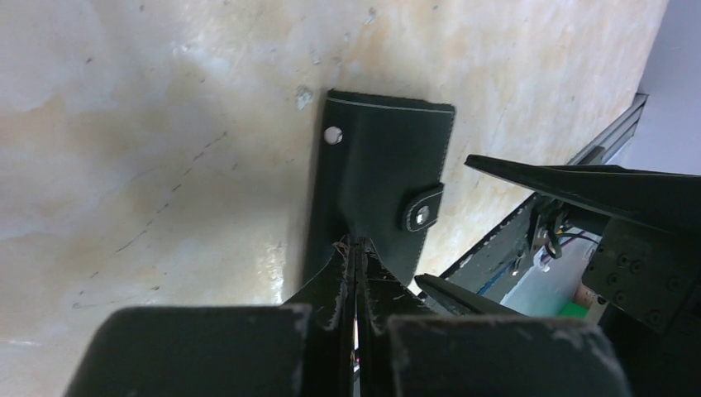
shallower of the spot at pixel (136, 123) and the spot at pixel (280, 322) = the spot at pixel (280, 322)
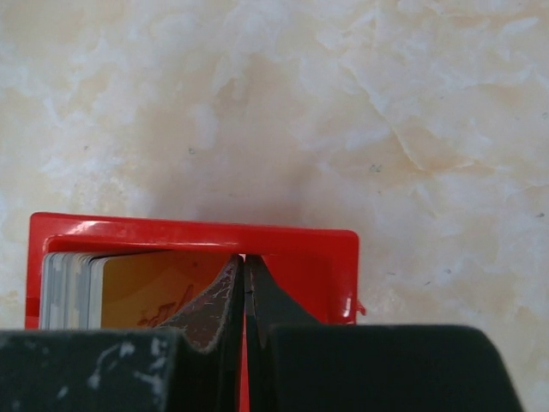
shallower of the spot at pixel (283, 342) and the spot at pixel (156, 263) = the spot at pixel (283, 342)
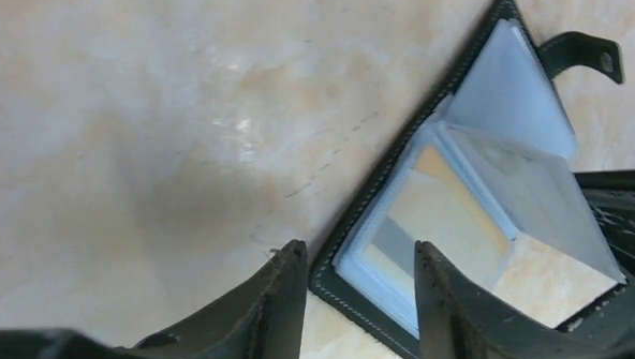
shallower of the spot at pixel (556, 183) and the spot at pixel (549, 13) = the spot at pixel (556, 183)
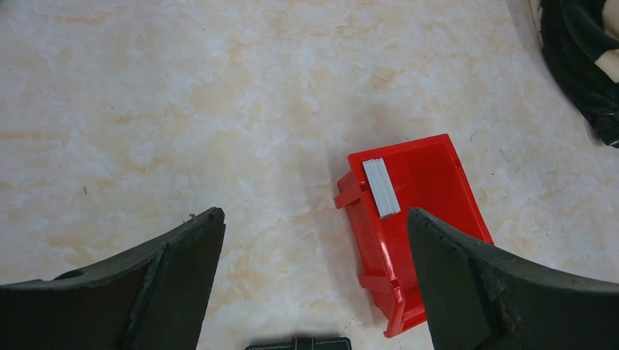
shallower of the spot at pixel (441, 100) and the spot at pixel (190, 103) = the spot at pixel (190, 103)
